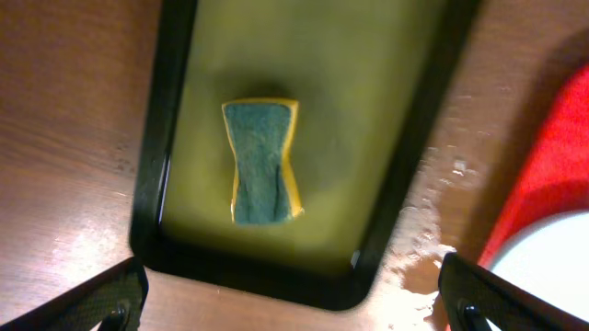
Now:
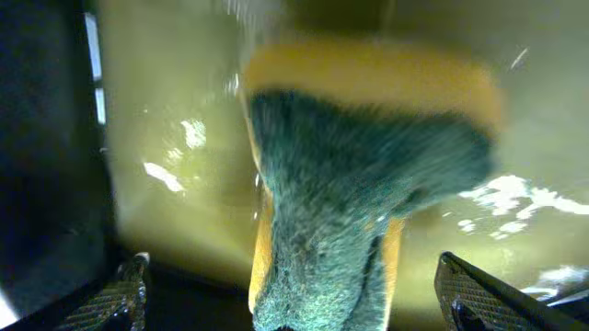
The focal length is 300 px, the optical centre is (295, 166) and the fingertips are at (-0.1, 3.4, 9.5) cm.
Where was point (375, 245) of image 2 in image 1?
[278, 167]
